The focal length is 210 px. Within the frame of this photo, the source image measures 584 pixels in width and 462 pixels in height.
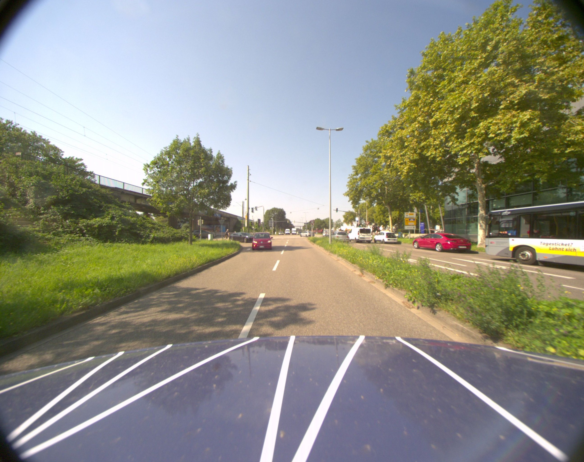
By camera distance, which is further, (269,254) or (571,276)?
(269,254)

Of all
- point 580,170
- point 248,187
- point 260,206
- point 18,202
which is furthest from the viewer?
point 260,206

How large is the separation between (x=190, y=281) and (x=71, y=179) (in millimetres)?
15442

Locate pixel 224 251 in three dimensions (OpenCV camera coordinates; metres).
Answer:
(-4.62, 1.21, 13.79)

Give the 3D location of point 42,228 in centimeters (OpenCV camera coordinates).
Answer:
(-1339, -26, 1096)

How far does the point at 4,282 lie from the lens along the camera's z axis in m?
5.45

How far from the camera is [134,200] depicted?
28628 millimetres

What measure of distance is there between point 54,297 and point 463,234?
128 feet

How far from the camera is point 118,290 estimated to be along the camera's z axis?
5.08 meters

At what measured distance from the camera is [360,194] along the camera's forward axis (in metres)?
32.7

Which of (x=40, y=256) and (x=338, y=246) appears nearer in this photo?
(x=40, y=256)

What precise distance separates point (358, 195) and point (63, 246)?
31861mm

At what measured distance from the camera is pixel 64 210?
12191mm

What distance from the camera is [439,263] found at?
9814mm

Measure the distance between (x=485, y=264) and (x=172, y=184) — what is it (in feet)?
62.4

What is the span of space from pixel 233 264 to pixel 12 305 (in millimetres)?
6924

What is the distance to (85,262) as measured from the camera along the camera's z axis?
7761 millimetres

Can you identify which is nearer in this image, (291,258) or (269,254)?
(291,258)

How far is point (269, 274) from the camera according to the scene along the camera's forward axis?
7836 millimetres

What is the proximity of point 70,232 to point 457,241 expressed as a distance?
2442 centimetres

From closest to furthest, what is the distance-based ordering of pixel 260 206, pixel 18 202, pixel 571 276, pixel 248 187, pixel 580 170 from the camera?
pixel 571 276 < pixel 18 202 < pixel 580 170 < pixel 248 187 < pixel 260 206

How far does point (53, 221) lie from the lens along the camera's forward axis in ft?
39.0

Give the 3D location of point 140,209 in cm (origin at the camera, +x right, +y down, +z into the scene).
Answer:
(-2867, -456, 3853)
